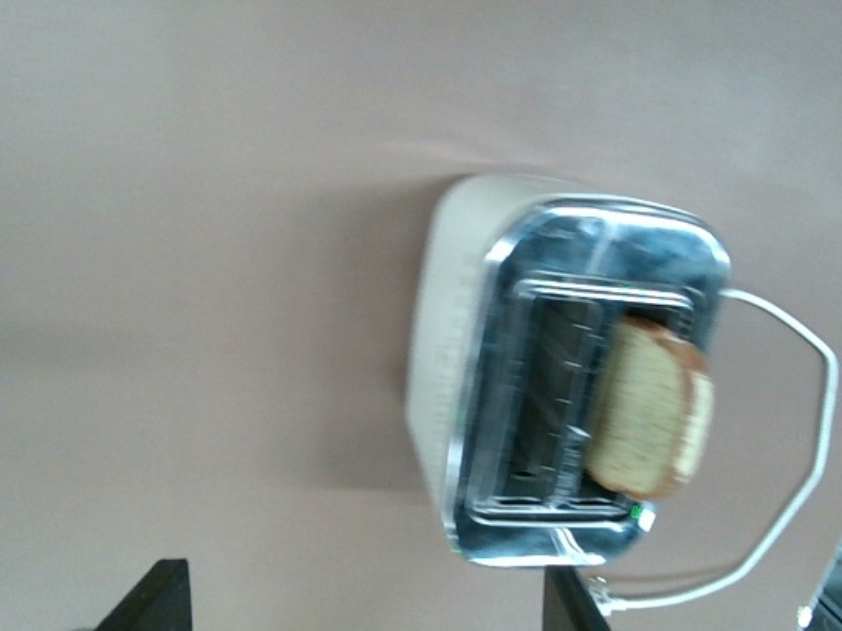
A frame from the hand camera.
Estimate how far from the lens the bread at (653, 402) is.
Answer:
342 millimeters
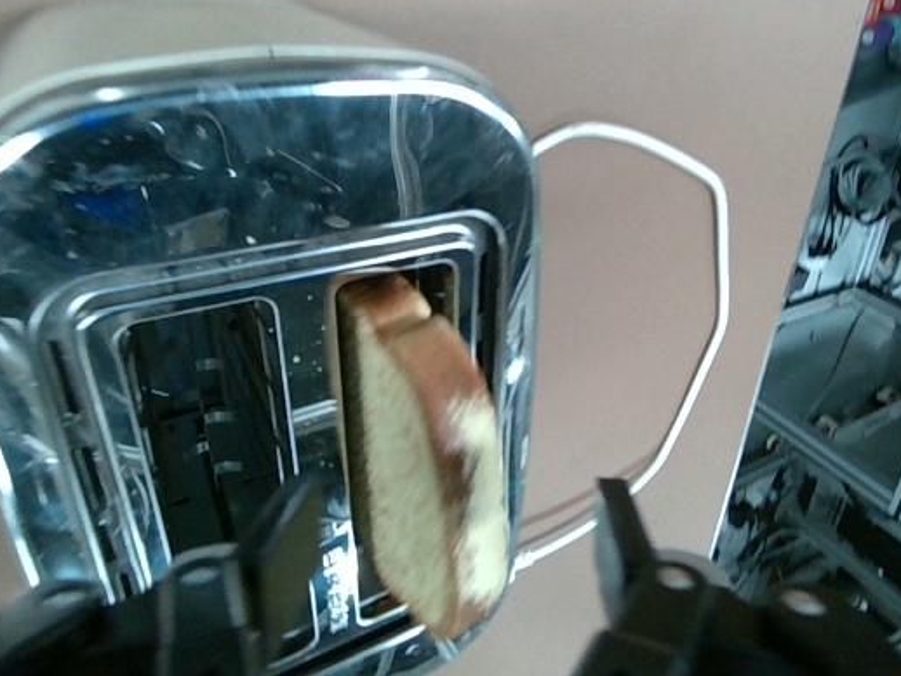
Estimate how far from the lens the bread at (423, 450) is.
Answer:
175 millimeters
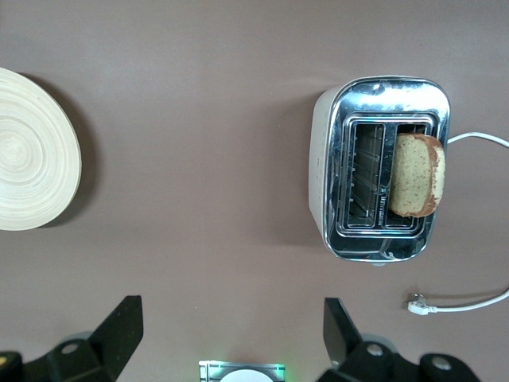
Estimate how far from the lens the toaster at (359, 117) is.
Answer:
379 millimeters
